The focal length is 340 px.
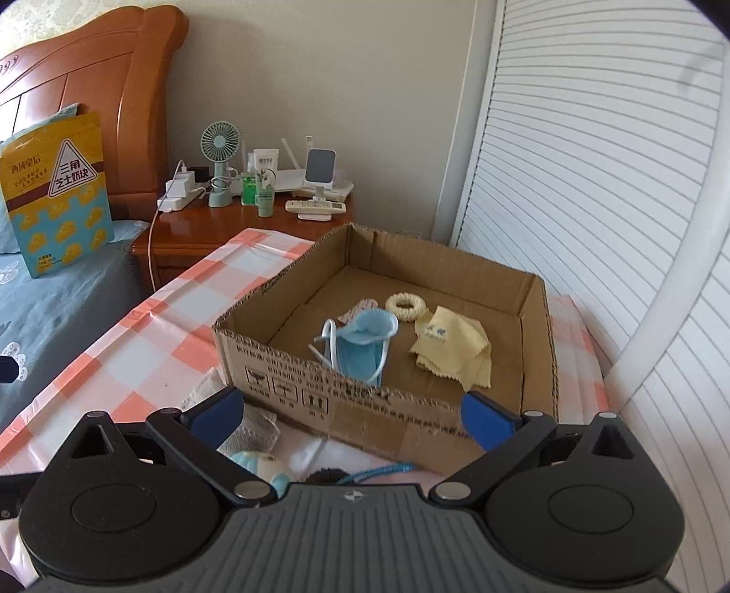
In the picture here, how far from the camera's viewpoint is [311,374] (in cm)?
21.6

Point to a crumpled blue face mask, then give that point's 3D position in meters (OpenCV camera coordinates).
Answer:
(361, 349), at (0.006, 0.028, 0.260)

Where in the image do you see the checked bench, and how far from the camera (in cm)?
[150, 337], 32.2 cm

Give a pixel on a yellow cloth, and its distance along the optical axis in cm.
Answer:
(451, 344), 31.4 cm

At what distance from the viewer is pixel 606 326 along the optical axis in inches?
15.27

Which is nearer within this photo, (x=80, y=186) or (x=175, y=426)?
(x=175, y=426)

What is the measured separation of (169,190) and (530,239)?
82.9cm

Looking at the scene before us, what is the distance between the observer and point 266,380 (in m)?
0.242

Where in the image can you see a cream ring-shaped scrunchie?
(404, 307)

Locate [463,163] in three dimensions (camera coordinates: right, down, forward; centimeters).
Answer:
(32.3, -43.9, 90.0)

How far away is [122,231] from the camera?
2.230 feet

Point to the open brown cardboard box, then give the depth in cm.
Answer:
(356,403), 21.7 cm

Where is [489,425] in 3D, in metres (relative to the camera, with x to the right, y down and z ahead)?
(0.047, 0.039, 0.106)

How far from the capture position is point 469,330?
332 mm

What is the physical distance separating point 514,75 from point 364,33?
408 millimetres

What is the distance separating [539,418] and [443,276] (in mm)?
337

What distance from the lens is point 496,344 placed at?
34.6 cm

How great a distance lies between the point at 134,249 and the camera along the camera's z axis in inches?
23.65

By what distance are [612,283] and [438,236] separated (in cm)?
71.1

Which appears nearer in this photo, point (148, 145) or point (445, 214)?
point (148, 145)

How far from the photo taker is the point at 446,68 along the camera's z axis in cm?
74.2

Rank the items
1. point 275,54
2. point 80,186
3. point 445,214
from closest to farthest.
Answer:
point 80,186 < point 275,54 < point 445,214
